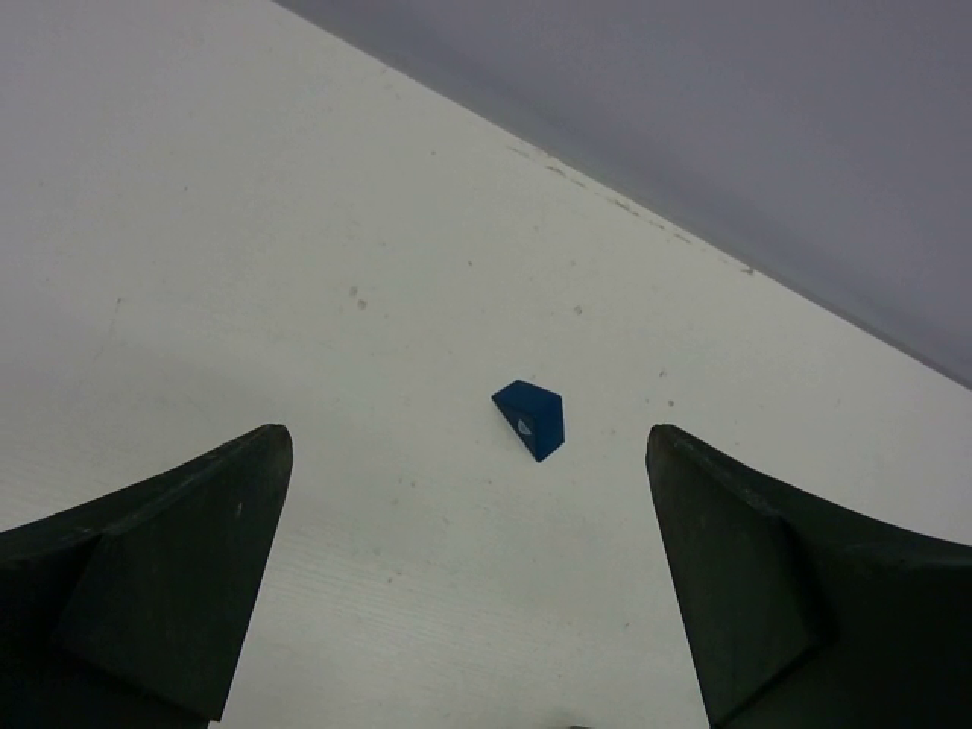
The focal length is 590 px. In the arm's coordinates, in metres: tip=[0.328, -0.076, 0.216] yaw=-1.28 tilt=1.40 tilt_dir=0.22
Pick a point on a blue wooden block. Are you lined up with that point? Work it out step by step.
Blue wooden block: at (532, 409)
Where the gripper would land, going straight down: (319, 605)
Gap right in the image ≈ 0.118 m
Gap up in the image ≈ 0.128 m
Image right, in the arm's axes = (cos(yaw), sin(yaw)) = (cos(-1.28), sin(-1.28)) = (0.287, -0.958)
Image up, in the arm's axes = (-sin(yaw), cos(yaw)) = (0.958, 0.287)
Move = gap right × image right + gap up × image up = 0.118 × (0.287, -0.958) + 0.128 × (0.958, 0.287) = (0.156, -0.076) m
Goal = tip + move = (0.328, -0.076) + (0.156, -0.076) = (0.484, -0.152) m
Length of the move = √(0.156² + (-0.076)²) = 0.174 m
Lined up (within 0.02 m)? 0.174 ≥ 0.02, so no
